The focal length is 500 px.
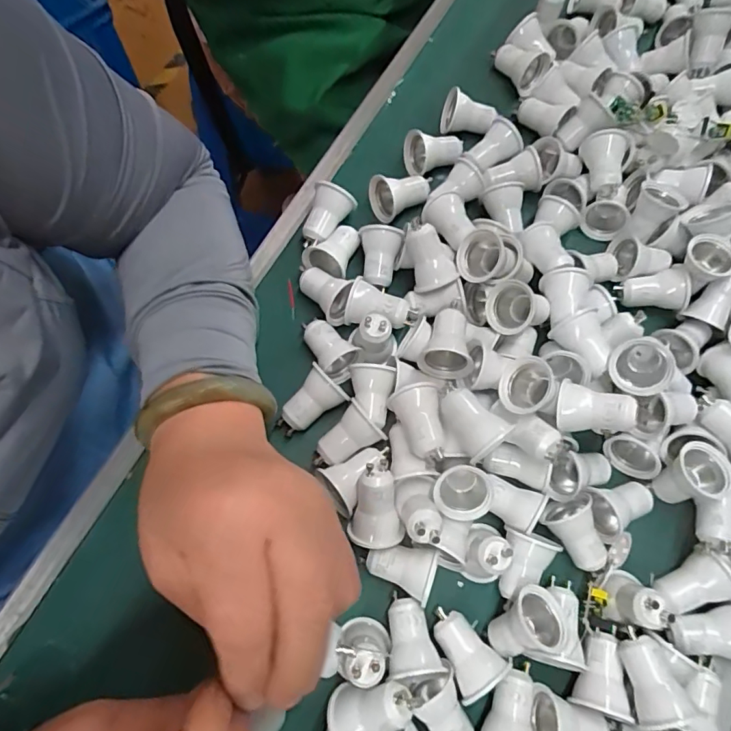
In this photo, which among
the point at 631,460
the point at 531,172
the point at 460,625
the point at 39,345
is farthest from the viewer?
the point at 531,172

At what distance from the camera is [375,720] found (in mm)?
252

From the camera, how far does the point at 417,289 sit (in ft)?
1.127

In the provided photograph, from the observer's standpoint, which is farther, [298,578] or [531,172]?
[531,172]

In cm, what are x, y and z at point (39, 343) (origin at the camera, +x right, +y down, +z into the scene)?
(-15.9, -1.1, 24.2)

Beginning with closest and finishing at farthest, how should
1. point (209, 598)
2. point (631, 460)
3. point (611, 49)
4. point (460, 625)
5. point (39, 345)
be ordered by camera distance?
1. point (209, 598)
2. point (39, 345)
3. point (460, 625)
4. point (631, 460)
5. point (611, 49)

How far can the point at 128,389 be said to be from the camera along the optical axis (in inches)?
16.18

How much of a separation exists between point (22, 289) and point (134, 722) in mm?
189

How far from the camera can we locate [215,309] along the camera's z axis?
28.6 centimetres

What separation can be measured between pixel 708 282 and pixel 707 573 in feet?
0.629

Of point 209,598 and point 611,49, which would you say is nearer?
point 209,598

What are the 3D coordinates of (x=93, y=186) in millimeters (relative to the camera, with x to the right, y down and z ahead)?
(-148, -98, 271)

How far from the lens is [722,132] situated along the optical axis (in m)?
0.380

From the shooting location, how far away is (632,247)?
0.368 m

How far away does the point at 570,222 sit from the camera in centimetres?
36.9

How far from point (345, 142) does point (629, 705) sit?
1.380ft

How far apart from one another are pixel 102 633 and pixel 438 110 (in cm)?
45.0

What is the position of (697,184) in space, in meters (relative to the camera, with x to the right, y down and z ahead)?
(0.258, -0.141, 0.385)

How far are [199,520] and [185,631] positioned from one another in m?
0.143

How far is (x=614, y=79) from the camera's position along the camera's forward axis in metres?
0.400

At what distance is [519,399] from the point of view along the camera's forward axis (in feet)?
0.981

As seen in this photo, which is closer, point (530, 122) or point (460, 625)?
point (460, 625)

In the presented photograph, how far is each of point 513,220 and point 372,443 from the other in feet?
0.645
